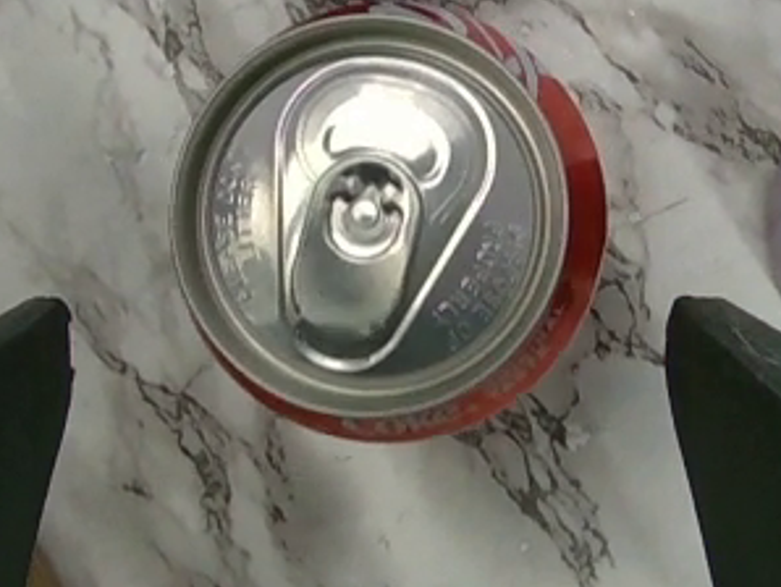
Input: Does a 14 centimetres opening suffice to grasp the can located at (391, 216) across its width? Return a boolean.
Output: true
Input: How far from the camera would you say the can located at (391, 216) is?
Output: Close to 14 centimetres.
